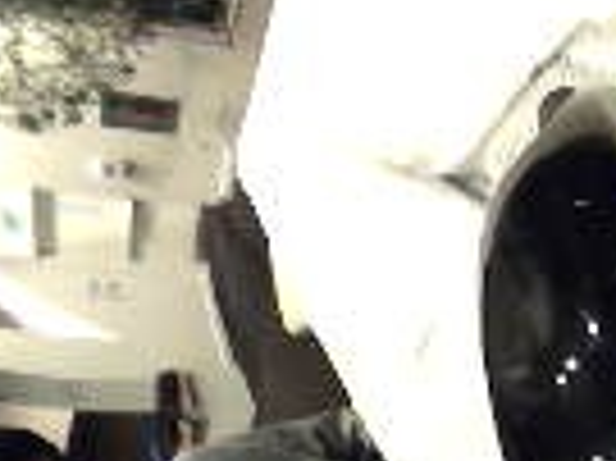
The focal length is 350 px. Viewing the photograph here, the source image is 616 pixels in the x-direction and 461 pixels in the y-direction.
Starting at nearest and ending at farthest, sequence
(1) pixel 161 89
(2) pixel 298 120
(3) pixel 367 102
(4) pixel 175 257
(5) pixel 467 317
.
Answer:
1. (5) pixel 467 317
2. (3) pixel 367 102
3. (2) pixel 298 120
4. (1) pixel 161 89
5. (4) pixel 175 257

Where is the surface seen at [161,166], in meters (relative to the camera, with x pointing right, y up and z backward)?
(-1.374, 0.558, -3.152)

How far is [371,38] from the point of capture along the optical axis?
1.425 ft

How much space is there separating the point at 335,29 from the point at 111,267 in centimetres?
401.4

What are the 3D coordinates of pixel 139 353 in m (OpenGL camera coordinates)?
(-1.457, -1.144, -2.963)

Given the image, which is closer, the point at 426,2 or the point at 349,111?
the point at 426,2

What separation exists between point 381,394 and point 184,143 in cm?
310.9

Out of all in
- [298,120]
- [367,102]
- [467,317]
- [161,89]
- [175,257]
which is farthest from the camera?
[175,257]

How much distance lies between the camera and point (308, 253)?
0.581 metres

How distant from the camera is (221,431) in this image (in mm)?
2704

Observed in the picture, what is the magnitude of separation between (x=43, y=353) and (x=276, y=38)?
3282 millimetres

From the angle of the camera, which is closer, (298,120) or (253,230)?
(298,120)

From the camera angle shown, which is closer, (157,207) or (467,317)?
(467,317)

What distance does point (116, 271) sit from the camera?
3.797m

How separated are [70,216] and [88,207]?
9.26 inches

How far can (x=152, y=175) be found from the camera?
3.180 metres

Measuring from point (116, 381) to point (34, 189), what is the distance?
1.988 metres

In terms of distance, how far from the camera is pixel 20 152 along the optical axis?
258.0cm

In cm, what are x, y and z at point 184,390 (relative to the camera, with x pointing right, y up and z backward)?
(-94.1, -128.9, -266.9)

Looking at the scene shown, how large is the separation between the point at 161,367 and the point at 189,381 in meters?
0.321

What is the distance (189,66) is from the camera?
8.901ft

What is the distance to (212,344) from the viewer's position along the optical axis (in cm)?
328.5

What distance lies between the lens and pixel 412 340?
0.351 m
